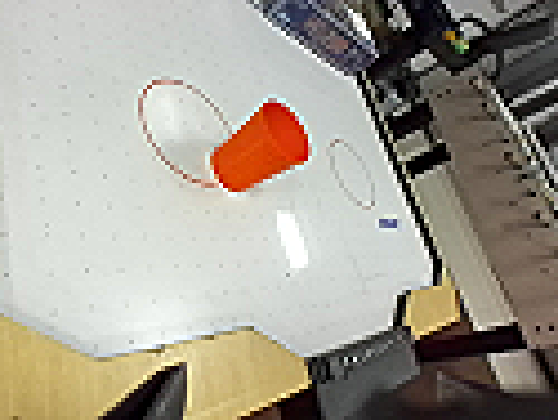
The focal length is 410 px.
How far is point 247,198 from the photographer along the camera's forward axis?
461 millimetres

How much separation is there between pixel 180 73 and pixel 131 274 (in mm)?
257

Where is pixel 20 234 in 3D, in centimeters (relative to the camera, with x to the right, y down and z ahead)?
(-17.3, 1.6, 25.7)

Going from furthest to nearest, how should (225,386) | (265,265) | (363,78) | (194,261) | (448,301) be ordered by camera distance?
(363,78) > (448,301) > (265,265) > (194,261) > (225,386)

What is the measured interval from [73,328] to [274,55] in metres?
0.540

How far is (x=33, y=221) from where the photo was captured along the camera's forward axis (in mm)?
267

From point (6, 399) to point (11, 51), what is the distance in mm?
258

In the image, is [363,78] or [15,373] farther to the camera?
[363,78]

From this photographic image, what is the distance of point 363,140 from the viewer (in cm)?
81.7

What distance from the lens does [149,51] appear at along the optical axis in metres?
0.435

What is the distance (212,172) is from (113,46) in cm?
15.9

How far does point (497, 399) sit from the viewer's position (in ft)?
0.263

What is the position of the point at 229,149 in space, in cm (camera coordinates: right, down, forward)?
(-5.1, -6.2, 41.6)

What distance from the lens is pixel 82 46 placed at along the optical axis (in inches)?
14.30

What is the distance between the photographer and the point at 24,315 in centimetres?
24.0

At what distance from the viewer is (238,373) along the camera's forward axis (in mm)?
338

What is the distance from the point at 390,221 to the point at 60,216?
594 millimetres

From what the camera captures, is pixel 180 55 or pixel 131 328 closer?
pixel 131 328

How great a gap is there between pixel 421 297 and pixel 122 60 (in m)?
0.580

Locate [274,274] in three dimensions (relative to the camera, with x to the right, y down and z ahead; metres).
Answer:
(-0.006, 0.071, 0.443)

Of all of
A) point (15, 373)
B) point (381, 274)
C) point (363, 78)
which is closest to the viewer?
point (15, 373)

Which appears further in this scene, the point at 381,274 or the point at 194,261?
the point at 381,274

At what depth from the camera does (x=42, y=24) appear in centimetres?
33.9
